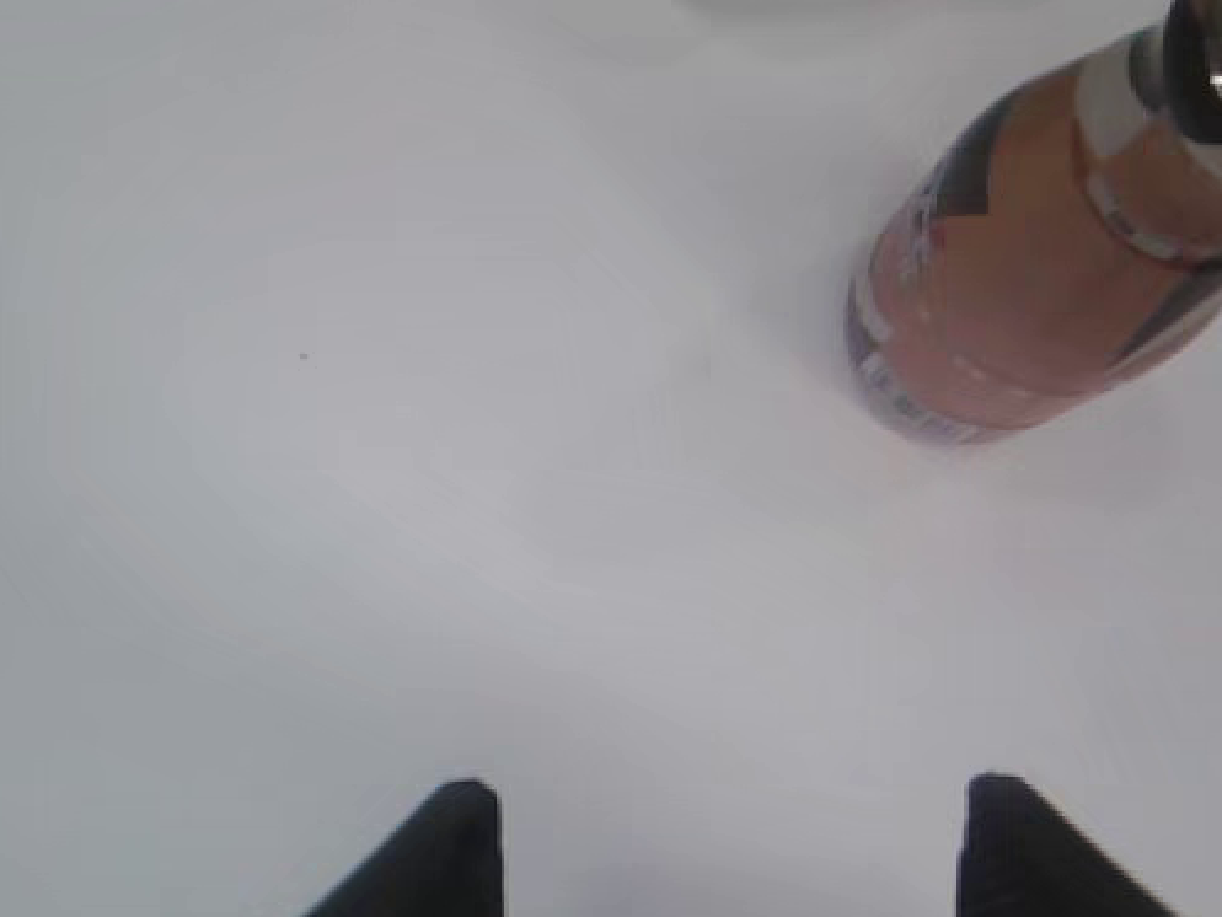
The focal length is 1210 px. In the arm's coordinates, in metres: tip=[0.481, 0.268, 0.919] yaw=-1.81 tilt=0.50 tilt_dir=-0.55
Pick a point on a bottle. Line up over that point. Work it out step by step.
Bottle: at (1090, 224)
Spot straight below the gripper: (613, 760)
Offset right in the picture ≈ 0.062 m
Offset up in the picture ≈ 0.087 m
Picture right, in the arm's axes = (cos(yaw), sin(yaw)) = (cos(-1.81), sin(-1.81)) = (-0.237, -0.972)
Picture up, in the arm's axes = (-sin(yaw), cos(yaw)) = (0.972, -0.237)
Move = offset right × picture right + offset up × picture up = 0.062 × (-0.237, -0.972) + 0.087 × (0.972, -0.237) = (0.070, -0.081) m
Goal = tip + move = (0.481, 0.268) + (0.070, -0.081) = (0.551, 0.187) m
Distance to move = √(0.070² + (-0.081)²) = 0.107 m
Lined up before the move (within 0.02 m)? 0.107 ≥ 0.02, so no
